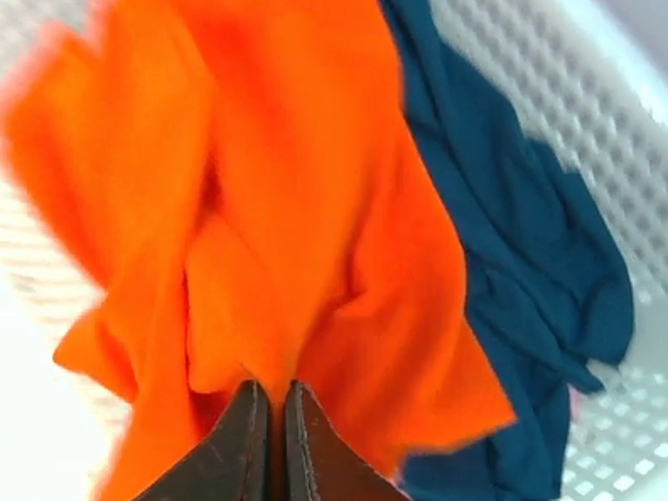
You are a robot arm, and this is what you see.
* **distance from the point at (604, 127) to the point at (611, 395) (centimeters):** 12
* **the point at (540, 491) camera distance (centimeters):** 27
* **the point at (604, 127) depth (from camera) (centimeters):** 30
* **the point at (611, 395) z-depth (centimeters):** 32
